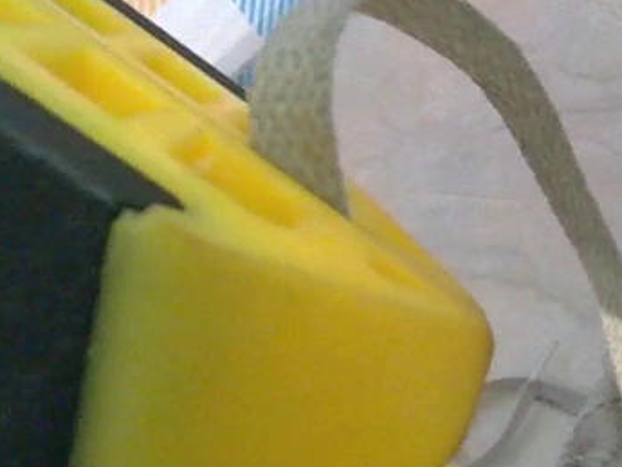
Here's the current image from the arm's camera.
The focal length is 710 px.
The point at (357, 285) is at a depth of five centimetres.
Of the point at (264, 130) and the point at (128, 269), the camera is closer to the point at (128, 269).
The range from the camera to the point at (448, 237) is thirty-four centimetres.
